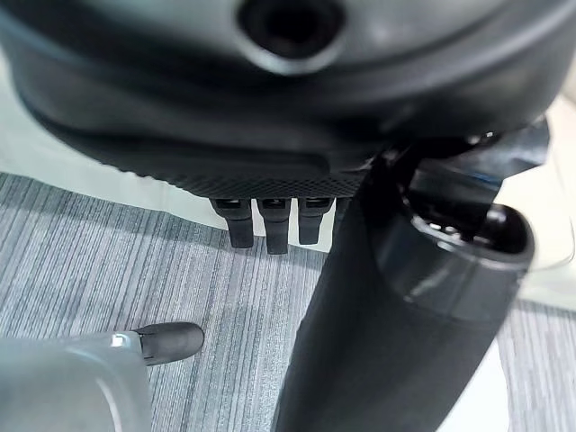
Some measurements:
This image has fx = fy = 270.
Operator: How far back from the lens is the point at column 152, row 282, in m? Roughly is fine. Answer in JSON.
Robot: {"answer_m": 0.52}
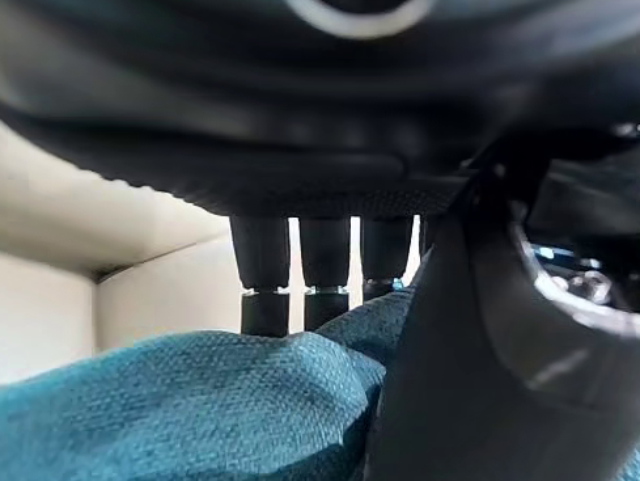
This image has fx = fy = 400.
Operator: How far back from the lens is the point at column 131, row 164, in m? Roughly is fine. Answer in JSON.
Robot: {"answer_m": 0.07}
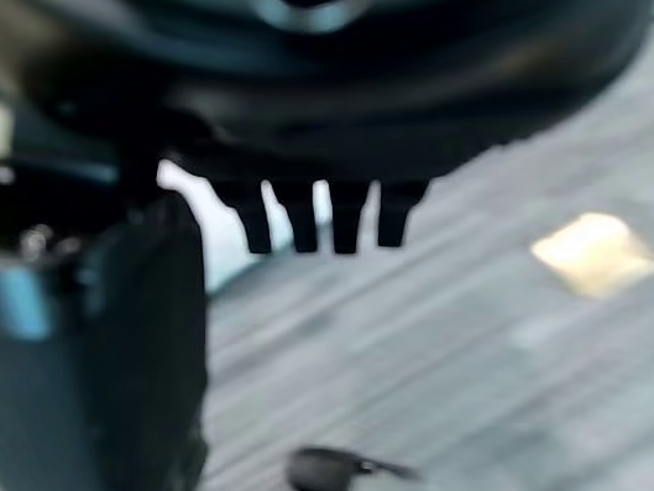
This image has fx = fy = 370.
Operator: How far back from the lens is the point at column 333, row 202, in m? Roughly is fine. Answer in JSON.
Robot: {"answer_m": 0.12}
